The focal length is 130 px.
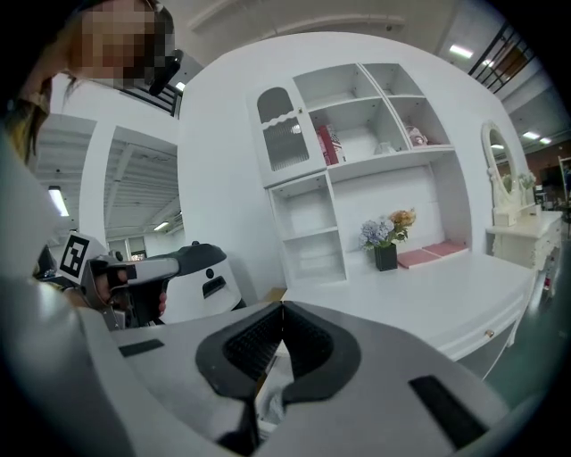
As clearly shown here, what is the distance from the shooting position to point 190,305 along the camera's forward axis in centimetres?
48.6

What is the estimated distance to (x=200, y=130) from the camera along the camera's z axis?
1.07 meters

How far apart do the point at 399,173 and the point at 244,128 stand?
1.14 metres

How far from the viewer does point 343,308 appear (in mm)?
387

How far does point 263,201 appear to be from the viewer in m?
0.89

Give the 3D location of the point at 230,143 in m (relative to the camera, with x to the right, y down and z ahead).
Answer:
(-0.447, -0.721, 0.948)

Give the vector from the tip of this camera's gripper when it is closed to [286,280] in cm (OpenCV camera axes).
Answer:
(1.5, 19.0, 52.9)

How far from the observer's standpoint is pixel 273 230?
88.3 cm

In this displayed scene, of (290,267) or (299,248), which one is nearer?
(290,267)

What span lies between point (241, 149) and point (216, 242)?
0.79 m

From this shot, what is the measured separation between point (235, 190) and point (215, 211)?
0.862 ft

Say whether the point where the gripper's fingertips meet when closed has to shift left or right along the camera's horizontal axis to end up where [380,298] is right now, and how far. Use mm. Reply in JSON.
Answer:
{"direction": "right", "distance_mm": 324}

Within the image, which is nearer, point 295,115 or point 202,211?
point 295,115

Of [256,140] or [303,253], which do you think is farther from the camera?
[303,253]

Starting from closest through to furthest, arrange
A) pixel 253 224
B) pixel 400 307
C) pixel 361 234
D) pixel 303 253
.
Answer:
pixel 400 307
pixel 361 234
pixel 303 253
pixel 253 224

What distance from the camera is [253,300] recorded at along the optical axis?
0.99m

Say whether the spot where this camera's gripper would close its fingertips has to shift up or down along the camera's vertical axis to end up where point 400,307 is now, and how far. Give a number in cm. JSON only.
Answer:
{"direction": "down", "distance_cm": 17.1}

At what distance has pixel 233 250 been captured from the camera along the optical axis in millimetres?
1020

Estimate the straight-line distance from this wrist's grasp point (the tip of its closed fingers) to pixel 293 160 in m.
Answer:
0.58

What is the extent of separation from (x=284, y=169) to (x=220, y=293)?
0.72 meters

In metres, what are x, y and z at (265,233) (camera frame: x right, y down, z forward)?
(-0.134, 0.016, 0.906)

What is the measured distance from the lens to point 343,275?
59.8 centimetres

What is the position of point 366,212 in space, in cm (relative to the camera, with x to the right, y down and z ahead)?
(46.2, -10.4, 69.8)

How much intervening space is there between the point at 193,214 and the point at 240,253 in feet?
2.19

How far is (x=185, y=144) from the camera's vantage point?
1165mm

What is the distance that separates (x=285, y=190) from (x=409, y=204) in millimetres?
720

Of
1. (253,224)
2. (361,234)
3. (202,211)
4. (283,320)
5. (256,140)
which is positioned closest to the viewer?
(283,320)
